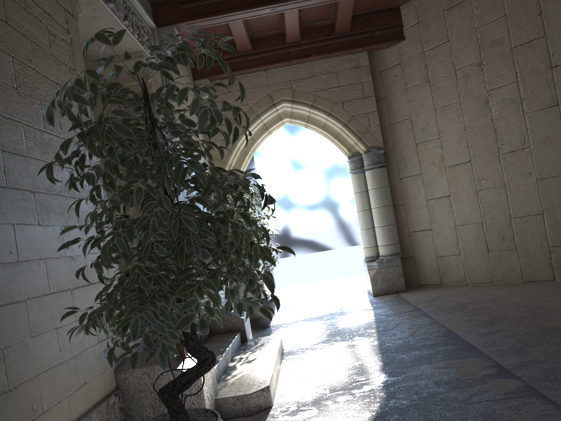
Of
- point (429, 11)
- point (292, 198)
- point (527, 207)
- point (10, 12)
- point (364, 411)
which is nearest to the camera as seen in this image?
point (10, 12)

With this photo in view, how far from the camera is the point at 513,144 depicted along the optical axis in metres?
4.97

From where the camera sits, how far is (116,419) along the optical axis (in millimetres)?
2247

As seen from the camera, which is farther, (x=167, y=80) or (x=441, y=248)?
(x=441, y=248)

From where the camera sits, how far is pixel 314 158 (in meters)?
7.77

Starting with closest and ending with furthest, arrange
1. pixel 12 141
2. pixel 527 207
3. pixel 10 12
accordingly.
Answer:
pixel 12 141
pixel 10 12
pixel 527 207

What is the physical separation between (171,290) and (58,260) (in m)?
0.81

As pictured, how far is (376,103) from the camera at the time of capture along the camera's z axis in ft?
20.1

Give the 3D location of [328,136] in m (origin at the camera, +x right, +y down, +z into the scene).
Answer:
(0.61, -1.21, 6.09)

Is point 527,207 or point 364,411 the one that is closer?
point 364,411

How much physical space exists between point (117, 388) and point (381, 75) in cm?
499

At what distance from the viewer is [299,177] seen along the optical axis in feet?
25.5

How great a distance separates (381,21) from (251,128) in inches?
77.9

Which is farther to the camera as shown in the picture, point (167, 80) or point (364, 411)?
point (167, 80)

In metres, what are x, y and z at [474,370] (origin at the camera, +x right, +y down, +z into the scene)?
(1.05, 0.74, 2.63)

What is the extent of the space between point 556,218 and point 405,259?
5.91 ft

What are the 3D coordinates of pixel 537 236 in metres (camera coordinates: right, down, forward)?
(2.60, 0.03, 4.90)

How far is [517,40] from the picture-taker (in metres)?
4.82

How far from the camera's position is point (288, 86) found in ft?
19.4

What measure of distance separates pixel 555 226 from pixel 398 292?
72.5 inches

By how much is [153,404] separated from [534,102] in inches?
176

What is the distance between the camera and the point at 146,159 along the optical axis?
1.70 metres

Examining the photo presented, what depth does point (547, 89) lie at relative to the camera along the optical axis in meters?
4.67
